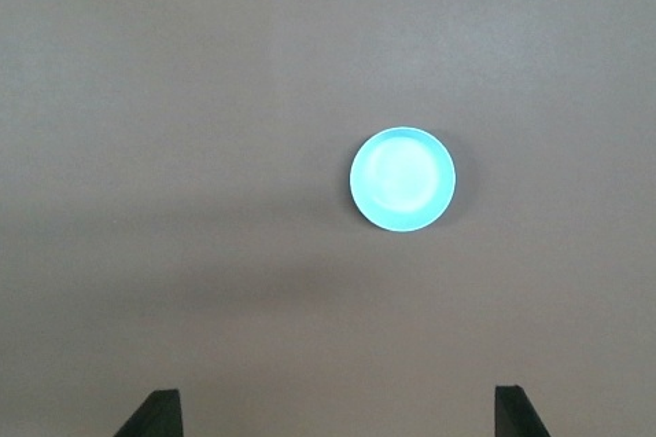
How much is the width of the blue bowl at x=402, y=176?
12.1 centimeters.
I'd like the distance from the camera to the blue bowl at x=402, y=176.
63.2 centimeters.
